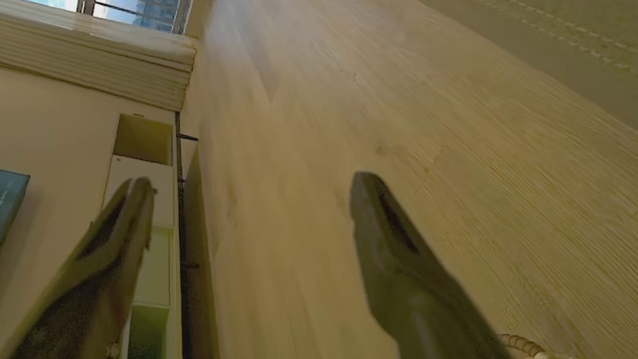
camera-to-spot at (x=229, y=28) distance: 2.60 m
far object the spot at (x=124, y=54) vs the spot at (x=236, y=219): the spot at (x=124, y=54)
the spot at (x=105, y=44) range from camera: 3.37 m
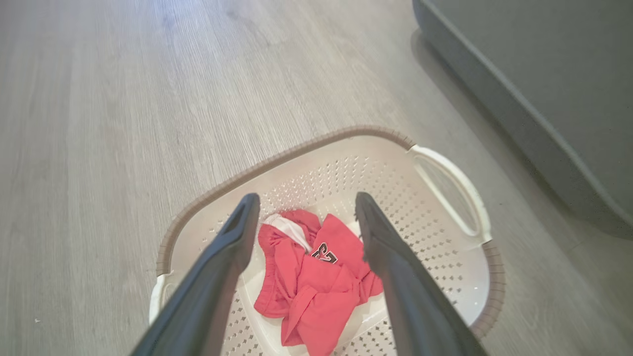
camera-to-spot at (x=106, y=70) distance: 0.55 m
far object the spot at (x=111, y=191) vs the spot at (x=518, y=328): the spot at (x=111, y=191)
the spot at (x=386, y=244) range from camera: 0.08 m
